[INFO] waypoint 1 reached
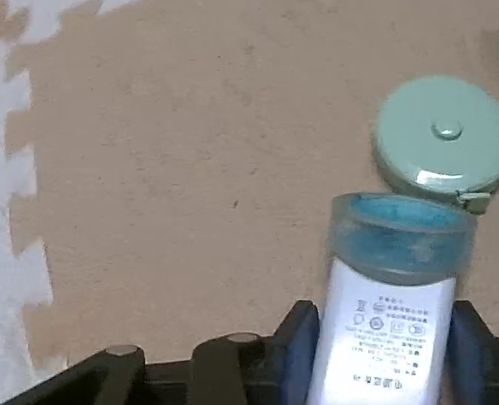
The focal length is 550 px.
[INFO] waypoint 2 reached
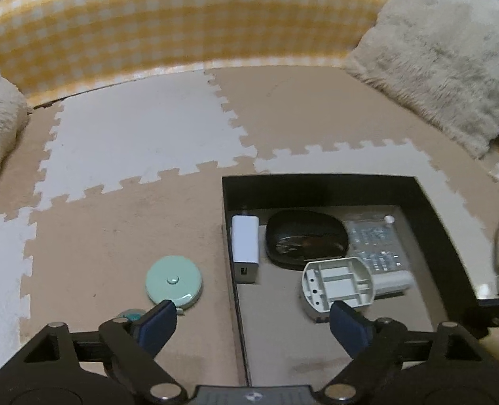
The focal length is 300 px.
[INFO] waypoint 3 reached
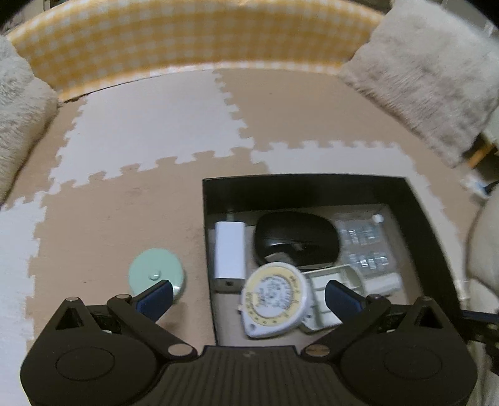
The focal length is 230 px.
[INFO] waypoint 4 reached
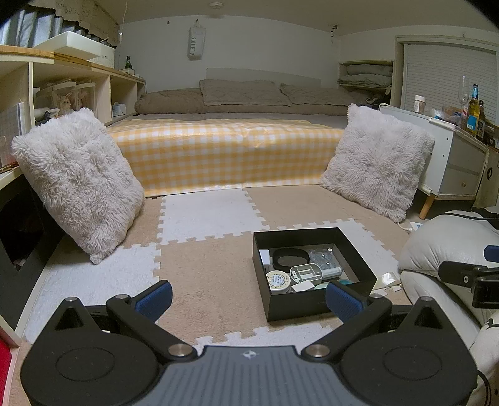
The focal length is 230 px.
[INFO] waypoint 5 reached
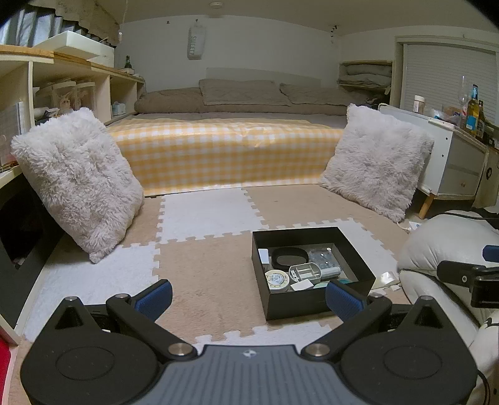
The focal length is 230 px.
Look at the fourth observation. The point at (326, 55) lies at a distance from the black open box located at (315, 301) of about 99.4in.
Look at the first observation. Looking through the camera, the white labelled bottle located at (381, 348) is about 5.4in away.
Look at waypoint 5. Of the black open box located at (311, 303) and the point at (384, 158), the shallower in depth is the black open box located at (311, 303).
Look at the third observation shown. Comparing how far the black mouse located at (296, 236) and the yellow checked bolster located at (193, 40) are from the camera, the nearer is the black mouse.
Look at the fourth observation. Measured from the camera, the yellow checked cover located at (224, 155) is 29.6in away.
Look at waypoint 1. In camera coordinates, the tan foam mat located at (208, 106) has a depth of 8.6in.
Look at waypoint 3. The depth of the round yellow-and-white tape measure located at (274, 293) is 6.3in.
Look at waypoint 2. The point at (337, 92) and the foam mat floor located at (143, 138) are 14.5in apart.
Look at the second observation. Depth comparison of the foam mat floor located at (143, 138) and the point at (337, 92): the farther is the point at (337, 92).
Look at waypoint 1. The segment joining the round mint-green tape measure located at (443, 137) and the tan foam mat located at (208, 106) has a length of 3.7in.
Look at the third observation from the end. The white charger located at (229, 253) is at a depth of 6.6in.
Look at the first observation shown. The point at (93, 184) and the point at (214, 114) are 2.2in apart.
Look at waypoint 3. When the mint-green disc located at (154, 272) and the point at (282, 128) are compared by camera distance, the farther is the point at (282, 128).
